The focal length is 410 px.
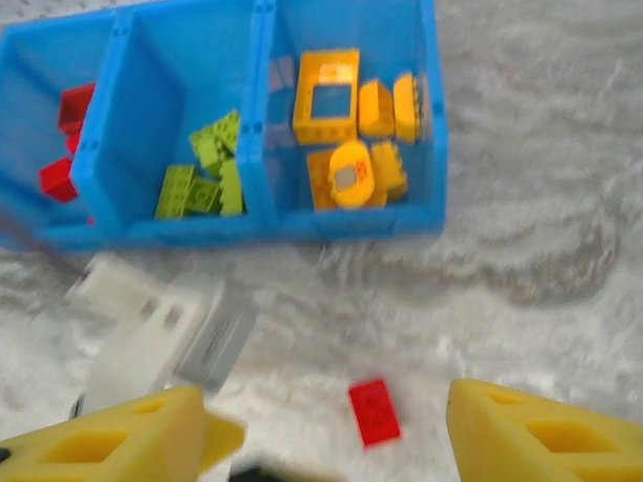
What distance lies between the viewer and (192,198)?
432 mm

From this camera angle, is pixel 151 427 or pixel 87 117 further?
pixel 87 117

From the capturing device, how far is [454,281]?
0.370 m

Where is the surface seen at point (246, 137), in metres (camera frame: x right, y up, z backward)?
(-0.060, 0.084, -0.332)

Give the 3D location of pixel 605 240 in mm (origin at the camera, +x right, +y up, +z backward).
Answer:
(249, 0, -357)

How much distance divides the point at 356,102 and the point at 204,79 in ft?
0.642

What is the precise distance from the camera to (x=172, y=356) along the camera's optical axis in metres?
0.152

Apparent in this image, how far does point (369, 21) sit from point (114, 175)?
29.1cm

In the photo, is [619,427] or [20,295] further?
[20,295]

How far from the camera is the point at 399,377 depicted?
349mm

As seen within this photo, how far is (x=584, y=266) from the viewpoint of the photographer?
353 millimetres

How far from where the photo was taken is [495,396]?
0.080 meters

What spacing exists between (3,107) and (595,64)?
626 mm

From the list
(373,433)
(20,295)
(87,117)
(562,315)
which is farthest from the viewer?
(20,295)

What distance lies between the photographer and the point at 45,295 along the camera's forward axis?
1.465 ft

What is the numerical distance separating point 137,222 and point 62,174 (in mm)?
129

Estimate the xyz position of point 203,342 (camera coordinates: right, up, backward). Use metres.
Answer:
(-0.047, -0.040, -0.163)

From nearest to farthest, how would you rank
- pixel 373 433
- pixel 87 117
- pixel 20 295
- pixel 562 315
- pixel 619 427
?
pixel 619 427
pixel 373 433
pixel 562 315
pixel 87 117
pixel 20 295

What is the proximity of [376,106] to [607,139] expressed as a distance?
0.223 m

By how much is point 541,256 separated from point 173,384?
33.0 centimetres

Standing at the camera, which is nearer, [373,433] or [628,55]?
[373,433]

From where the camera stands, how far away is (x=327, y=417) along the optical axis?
34.7 centimetres

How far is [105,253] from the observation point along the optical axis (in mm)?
451
